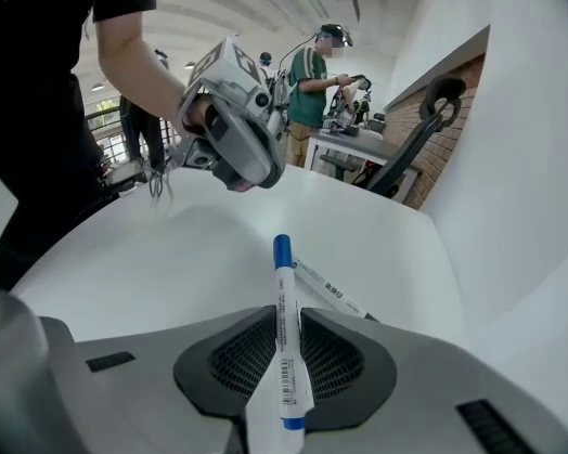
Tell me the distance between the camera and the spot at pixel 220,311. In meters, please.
0.140 metres.

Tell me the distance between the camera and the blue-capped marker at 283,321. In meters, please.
0.106 metres.

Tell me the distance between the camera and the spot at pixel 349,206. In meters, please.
0.309 metres.

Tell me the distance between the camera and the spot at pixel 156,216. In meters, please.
0.226 metres.

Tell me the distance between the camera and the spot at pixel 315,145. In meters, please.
1.085 metres.

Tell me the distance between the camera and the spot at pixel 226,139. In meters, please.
0.139 metres.

